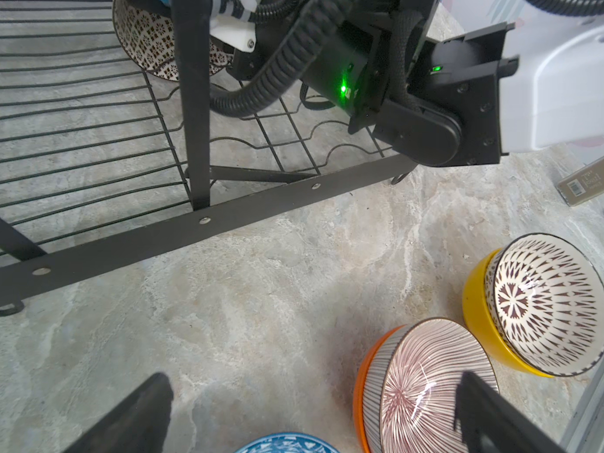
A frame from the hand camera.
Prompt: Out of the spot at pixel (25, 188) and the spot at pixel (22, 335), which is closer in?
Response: spot at pixel (22, 335)

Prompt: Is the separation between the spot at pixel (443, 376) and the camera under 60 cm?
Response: Yep.

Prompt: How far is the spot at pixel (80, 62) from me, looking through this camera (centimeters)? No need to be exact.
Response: 30

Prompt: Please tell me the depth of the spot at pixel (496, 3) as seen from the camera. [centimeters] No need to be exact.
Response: 56

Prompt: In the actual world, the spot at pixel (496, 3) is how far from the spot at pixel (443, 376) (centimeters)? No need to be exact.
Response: 68

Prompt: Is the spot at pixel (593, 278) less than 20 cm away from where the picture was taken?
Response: Nope.

